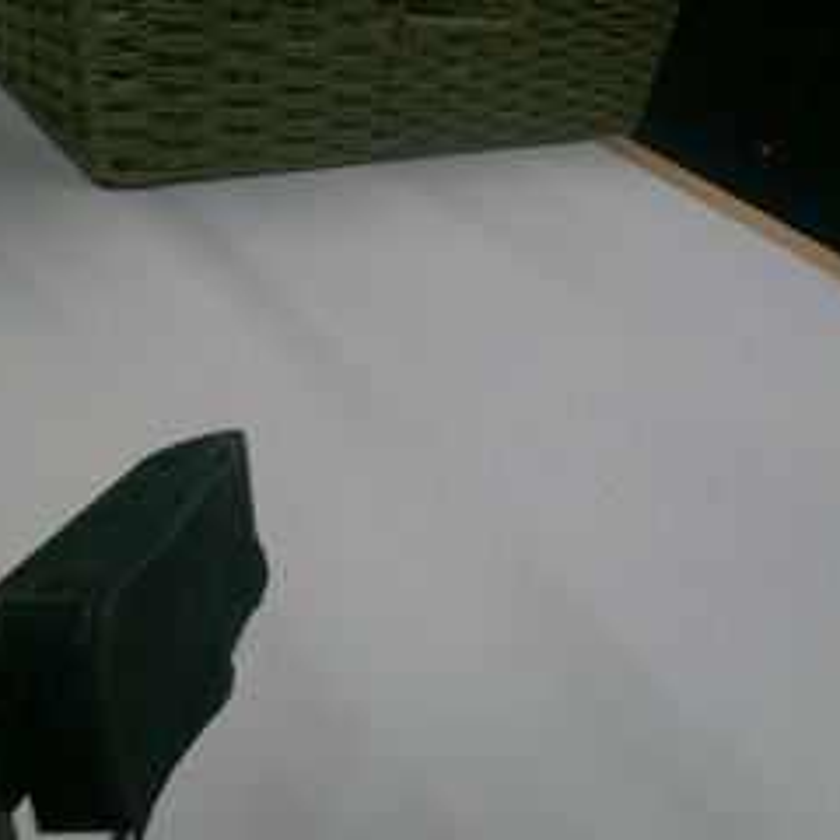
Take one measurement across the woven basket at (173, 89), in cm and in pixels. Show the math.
Real span ≈ 36.3 cm
Edges: (12, 92), (645, 92)
Span in the image = 645 − 12 = 633 px
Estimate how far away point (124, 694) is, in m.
0.065
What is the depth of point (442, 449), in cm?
24.3
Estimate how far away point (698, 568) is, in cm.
22.6
